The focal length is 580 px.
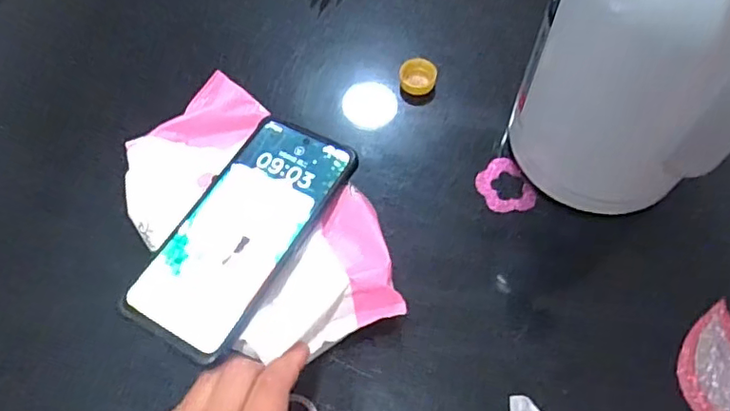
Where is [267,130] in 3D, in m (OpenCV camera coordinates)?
(-0.069, -0.053, 0.410)

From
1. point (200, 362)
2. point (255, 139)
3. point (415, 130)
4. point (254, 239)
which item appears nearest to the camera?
point (200, 362)

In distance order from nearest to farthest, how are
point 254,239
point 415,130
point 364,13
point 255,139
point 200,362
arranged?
point 200,362 < point 254,239 < point 255,139 < point 415,130 < point 364,13

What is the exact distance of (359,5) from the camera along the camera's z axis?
54.5 centimetres

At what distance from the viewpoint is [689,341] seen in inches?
15.38

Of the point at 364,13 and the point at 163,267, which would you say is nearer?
the point at 163,267

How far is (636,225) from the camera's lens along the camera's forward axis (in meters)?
0.431

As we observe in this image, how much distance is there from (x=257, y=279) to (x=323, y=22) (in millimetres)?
283

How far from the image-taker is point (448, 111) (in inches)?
19.13

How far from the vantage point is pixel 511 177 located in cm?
45.2

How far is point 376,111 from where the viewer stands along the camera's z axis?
1.585 ft

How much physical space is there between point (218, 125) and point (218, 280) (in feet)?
0.425

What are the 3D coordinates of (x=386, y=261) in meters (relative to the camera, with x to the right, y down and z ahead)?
(0.013, 0.035, 0.362)

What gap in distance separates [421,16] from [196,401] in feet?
1.257

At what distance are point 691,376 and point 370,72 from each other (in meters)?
0.333

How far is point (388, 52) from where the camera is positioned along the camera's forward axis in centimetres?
51.7

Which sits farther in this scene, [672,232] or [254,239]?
[672,232]

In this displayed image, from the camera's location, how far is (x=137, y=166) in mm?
412

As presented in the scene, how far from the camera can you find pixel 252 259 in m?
0.357

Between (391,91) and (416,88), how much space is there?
2.2 cm

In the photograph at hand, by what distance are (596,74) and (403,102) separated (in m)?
0.174

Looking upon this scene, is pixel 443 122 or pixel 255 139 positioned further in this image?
pixel 443 122

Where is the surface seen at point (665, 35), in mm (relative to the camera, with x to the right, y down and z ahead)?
(162, -91, 313)
